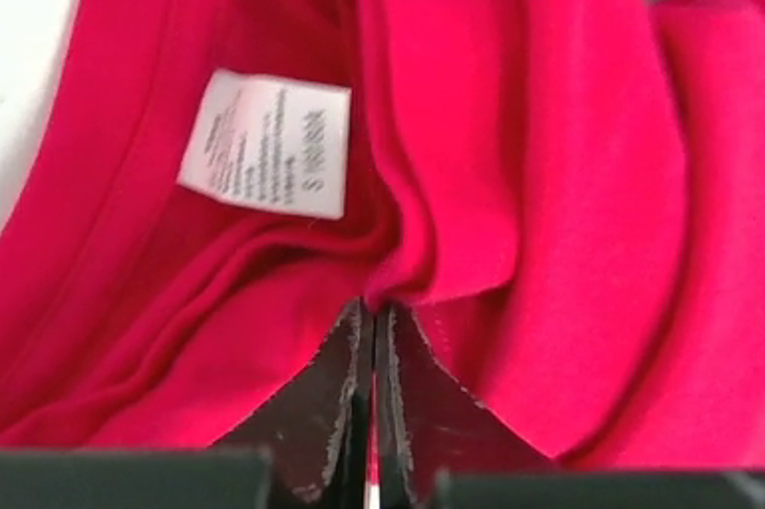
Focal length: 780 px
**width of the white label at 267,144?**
Roughly 25 millimeters.

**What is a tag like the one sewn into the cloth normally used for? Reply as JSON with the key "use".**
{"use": "showing size and care information"}

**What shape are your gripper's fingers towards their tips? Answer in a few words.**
Tapered, narrowing to a point

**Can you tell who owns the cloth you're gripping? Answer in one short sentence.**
No, the photo doesn't show who owns it.

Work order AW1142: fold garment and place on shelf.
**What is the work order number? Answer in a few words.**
AW1142

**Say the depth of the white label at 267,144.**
Roughly 142 millimeters from the viewpoint.

